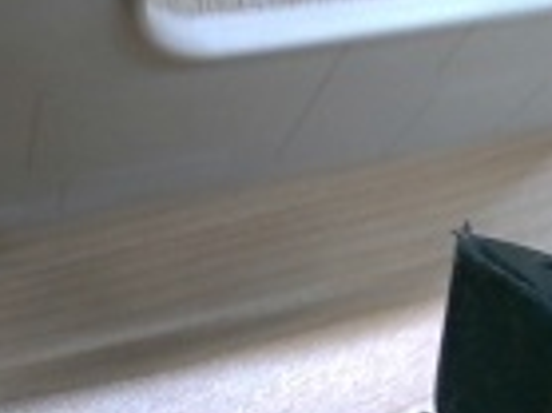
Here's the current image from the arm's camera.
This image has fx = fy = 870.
Q1. What's the camera depth reading for pixel 93,97 in inches? No need to be exact. Tell me briefly.
A1. Roughly 4 in.

Q2. how about pixel 220,315, is it farther than 11 in from the camera
Yes or no?
A2. No.

Q3. I'm trying to figure out if pixel 534,148 or pixel 200,172 is closer to the camera. Which? Tell me briefly.
A3. Pixel 200,172, I think.

Q4. For pixel 208,303 and pixel 458,220, which is farther from the camera? Tell me briefly.
A4. Pixel 458,220 is the more distant one.

Q5. Measure the straight-line distance from pixel 220,315 to pixel 93,97. Give it in inches. No need to be exact. Tell me briefly.
A5. Roughly 2 in.

